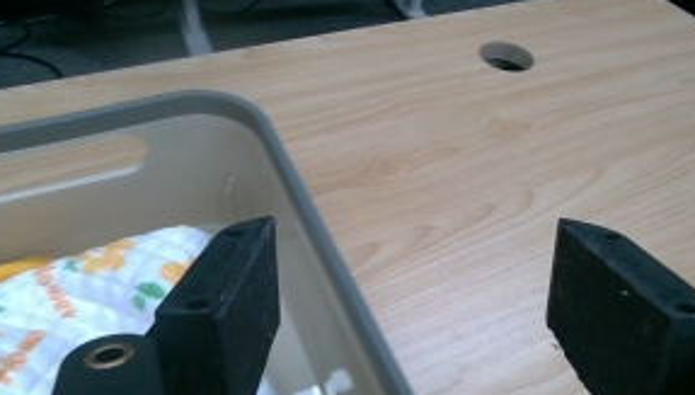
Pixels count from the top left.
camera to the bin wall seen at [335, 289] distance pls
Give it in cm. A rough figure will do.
approx. 19 centimetres

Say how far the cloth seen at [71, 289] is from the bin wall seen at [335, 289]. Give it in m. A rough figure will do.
approx. 0.13 metres

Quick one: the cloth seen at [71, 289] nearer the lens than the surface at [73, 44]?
yes

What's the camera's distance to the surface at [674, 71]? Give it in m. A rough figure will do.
approx. 0.47 metres

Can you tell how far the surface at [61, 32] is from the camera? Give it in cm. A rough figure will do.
approx. 165 centimetres

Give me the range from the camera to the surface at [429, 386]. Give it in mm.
approx. 252 millimetres

